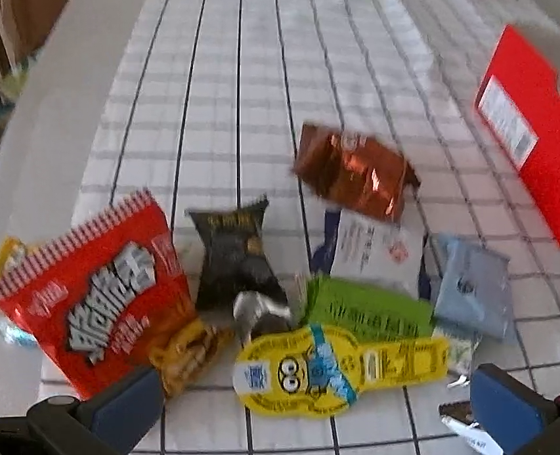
Operator: Report the point-to-point distance between the yellow cartoon-faced pouch at (323, 373) and the spot at pixel (182, 110). Report lengths in centimetres.
Robot: approx. 26.9 centimetres
